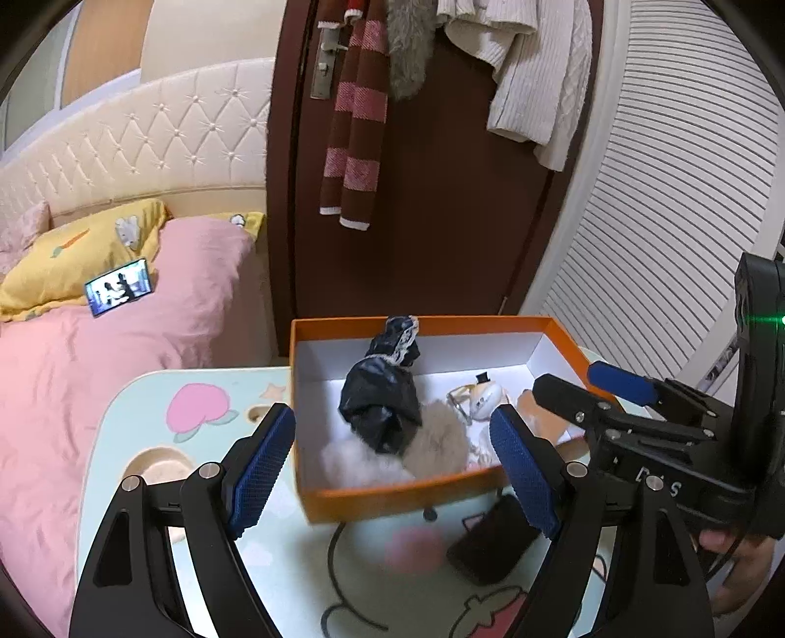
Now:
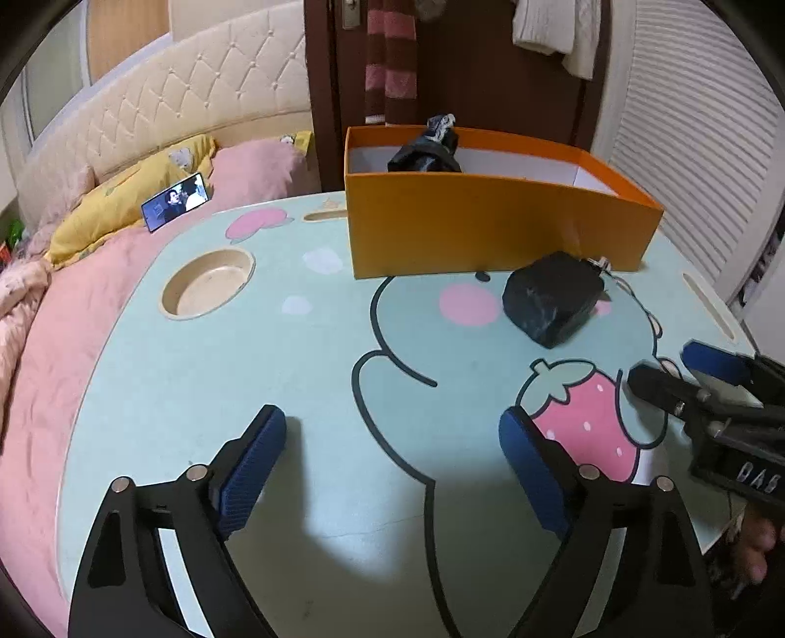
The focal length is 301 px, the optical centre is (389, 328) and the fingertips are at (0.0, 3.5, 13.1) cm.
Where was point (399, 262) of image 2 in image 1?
[351, 513]
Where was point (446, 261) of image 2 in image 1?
[396, 507]
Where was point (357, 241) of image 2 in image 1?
[308, 499]
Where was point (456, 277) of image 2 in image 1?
[405, 518]
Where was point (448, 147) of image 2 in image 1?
[407, 365]
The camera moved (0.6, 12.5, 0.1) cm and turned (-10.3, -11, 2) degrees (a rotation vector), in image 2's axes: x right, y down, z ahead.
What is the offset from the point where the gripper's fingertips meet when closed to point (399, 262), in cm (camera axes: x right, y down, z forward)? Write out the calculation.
In image 1: (351, 513)
Lens distortion: too large to triangulate
Estimated depth ≈ 17.3 cm
Right of the camera = (x − centre x) × depth / focal length = (399 − 389) × 17.3 / 301 = 0.6 cm
Down from the camera = (y − centre y) × depth / focal length = (262 − 328) × 17.3 / 301 = -3.8 cm
From the fingertips = (right, down, depth) − fingertips = (0.6, -3.8, 17.3) − (0.0, 3.5, 13.1) = (0.6, -7.3, 4.2) cm
Between the fingers? no
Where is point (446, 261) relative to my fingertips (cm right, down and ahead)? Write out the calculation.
In image 1: (396, 507)
Lens distortion: too large to triangulate
Estimated depth ≈ 17.6 cm
Right of the camera = (x − centre x) × depth / focal length = (446 − 389) × 17.6 / 301 = 3.3 cm
Down from the camera = (y − centre y) × depth / focal length = (261 − 328) × 17.6 / 301 = -3.9 cm
From the fingertips = (right, down, depth) − fingertips = (3.3, -3.9, 17.6) − (0.0, 3.5, 13.1) = (3.3, -7.4, 4.5) cm
Between the fingers? no
